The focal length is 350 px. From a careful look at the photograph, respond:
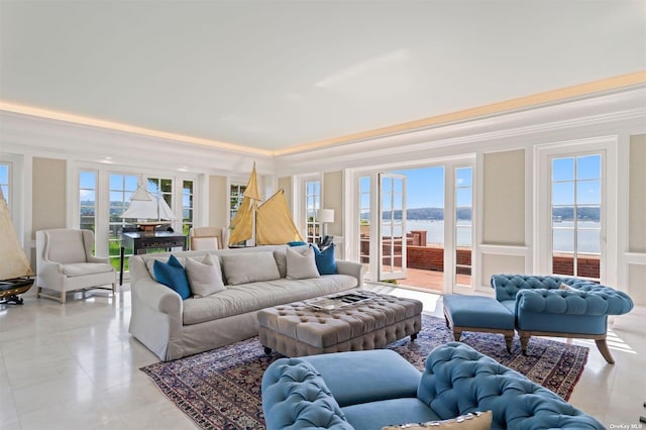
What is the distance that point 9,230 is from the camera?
14.3ft

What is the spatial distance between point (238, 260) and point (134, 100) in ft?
7.16

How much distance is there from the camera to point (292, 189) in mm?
7223

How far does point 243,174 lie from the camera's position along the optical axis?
710cm

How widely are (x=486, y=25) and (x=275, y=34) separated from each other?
148 cm

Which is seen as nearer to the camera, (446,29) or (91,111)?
(446,29)

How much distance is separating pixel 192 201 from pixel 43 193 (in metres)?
2.27

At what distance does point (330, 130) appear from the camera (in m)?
5.39

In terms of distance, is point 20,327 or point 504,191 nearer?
point 20,327

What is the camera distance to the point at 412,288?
18.3 feet

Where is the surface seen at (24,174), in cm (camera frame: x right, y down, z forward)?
(-410, -56, 479)

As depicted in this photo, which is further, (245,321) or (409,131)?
(409,131)

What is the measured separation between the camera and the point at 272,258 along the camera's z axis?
4.27 m

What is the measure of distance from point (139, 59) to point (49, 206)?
3.42 m

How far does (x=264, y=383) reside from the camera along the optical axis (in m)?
1.38

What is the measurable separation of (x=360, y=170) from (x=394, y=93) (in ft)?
8.36

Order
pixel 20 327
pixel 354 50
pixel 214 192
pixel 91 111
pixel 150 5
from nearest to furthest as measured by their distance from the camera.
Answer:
pixel 150 5
pixel 354 50
pixel 20 327
pixel 91 111
pixel 214 192

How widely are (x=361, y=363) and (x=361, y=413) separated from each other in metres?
0.43

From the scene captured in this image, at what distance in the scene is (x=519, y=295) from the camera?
2.92 meters

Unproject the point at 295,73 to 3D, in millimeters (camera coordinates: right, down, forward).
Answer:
(-255, -1302, 3201)

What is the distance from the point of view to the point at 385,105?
4.12 m

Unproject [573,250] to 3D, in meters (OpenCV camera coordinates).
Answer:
(2.93, 0.42, 4.07)

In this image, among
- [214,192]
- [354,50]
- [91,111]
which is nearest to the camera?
[354,50]
